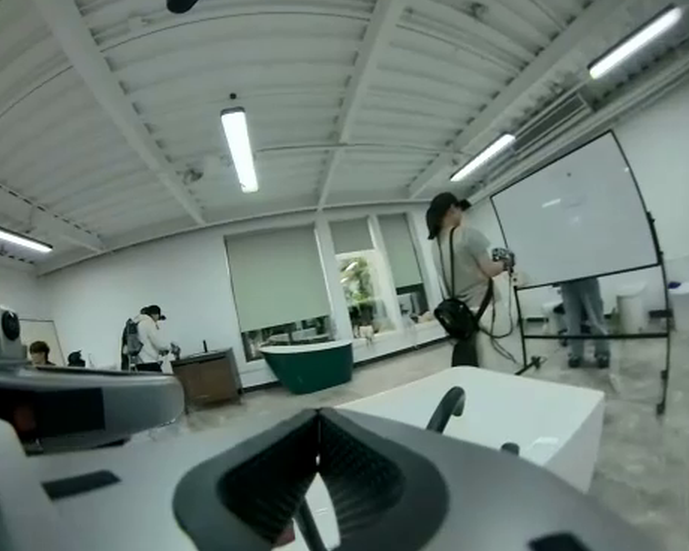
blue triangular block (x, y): can't see any blue triangular block
pixel of the green tub: (307, 364)
